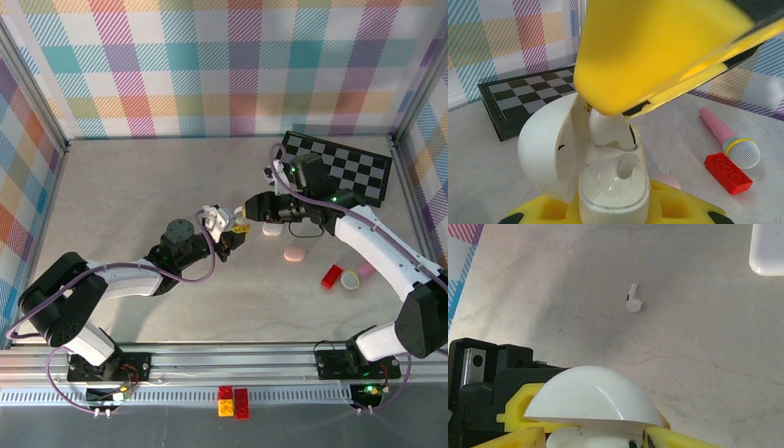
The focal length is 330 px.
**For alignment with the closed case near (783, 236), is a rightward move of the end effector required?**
yes

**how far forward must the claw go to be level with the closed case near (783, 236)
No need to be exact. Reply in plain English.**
The remaining forward travel before the fingers are even with the closed case near (783, 236) is 185 mm.

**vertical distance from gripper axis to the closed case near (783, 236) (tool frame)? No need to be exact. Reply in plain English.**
In the gripper frame, the vertical correction needed to align with the closed case near (783, 236) is 19 mm up.

